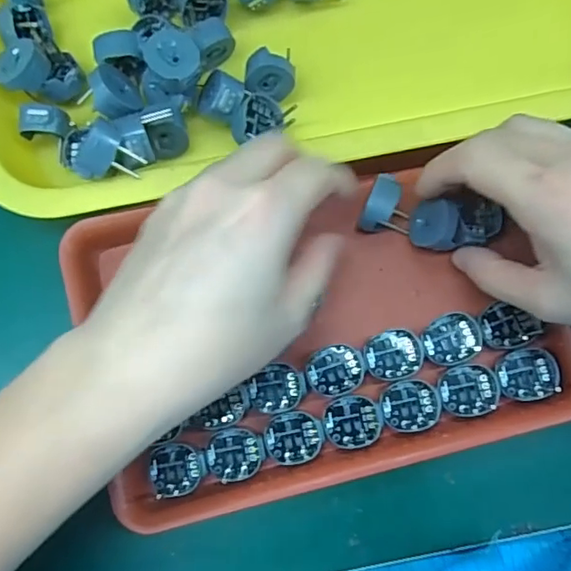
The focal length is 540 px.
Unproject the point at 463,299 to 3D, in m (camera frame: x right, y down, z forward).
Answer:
(0.091, 0.008, 0.279)

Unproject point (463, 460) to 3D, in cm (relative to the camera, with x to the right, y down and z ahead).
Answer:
(8.9, 8.8, 27.1)

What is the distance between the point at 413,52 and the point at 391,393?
0.628 ft

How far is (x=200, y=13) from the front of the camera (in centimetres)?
29.5

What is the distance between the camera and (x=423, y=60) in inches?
12.32

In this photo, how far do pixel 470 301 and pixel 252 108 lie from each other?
152mm

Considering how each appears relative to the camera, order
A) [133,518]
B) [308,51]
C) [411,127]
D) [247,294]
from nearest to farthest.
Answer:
[247,294], [133,518], [411,127], [308,51]

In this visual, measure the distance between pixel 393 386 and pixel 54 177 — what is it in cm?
21.8

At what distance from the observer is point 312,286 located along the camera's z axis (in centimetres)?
22.3

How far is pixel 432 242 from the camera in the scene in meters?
0.273

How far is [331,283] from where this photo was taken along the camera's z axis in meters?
0.289

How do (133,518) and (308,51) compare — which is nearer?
(133,518)

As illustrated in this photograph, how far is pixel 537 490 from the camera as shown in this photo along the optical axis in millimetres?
269

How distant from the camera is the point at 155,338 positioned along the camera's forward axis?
0.183 metres

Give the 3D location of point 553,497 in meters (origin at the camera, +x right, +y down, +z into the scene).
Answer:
(0.133, 0.105, 0.268)

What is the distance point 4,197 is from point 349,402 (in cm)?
19.9

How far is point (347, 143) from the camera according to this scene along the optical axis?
0.882ft

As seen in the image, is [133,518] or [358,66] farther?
[358,66]

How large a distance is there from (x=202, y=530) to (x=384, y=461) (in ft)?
0.309

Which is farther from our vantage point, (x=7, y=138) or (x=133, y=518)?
(x=7, y=138)

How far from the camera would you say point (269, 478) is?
258 millimetres

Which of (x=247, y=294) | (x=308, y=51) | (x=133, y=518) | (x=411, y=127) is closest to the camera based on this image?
(x=247, y=294)

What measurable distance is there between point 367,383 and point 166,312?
129 millimetres
